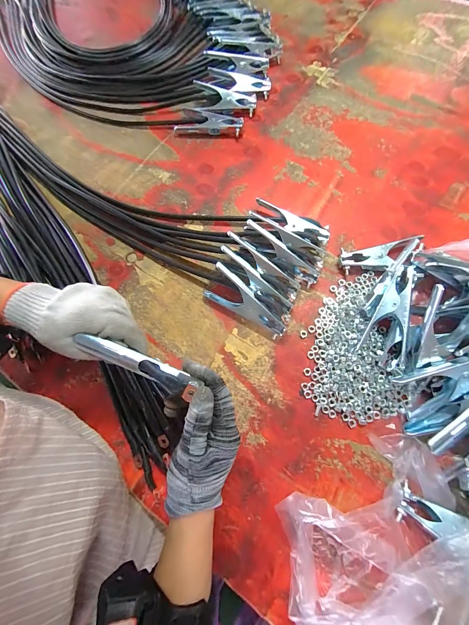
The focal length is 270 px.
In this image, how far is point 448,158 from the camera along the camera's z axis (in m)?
0.471

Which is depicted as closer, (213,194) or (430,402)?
(430,402)

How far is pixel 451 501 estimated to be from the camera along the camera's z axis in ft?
1.013

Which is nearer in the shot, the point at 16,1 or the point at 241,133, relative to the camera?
the point at 241,133

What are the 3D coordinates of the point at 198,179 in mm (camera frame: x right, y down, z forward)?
(-68, -257, 512)

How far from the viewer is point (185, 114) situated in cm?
56.0

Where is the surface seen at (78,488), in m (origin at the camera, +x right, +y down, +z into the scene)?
(-0.138, 0.155, 0.252)

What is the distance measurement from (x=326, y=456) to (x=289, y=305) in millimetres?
202

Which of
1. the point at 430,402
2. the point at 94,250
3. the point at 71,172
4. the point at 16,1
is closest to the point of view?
the point at 430,402

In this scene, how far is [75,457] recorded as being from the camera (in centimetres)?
25.8

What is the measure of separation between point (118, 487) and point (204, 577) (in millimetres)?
117

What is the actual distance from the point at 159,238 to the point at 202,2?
26.70 inches

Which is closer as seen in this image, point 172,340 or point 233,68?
point 172,340

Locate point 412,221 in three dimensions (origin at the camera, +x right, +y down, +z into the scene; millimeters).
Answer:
(304, -157, 445)

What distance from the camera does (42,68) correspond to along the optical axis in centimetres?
63.9

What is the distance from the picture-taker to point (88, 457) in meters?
0.267

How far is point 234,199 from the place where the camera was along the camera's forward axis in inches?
19.19

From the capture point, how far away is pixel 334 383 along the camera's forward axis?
1.204 feet

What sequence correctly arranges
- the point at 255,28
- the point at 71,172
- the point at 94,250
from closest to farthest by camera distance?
the point at 94,250 < the point at 71,172 < the point at 255,28

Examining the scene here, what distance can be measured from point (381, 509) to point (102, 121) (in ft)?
2.668

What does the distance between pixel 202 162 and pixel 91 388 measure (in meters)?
0.448

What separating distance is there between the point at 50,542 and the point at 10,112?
82.4 centimetres

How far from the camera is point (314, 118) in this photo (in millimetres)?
533
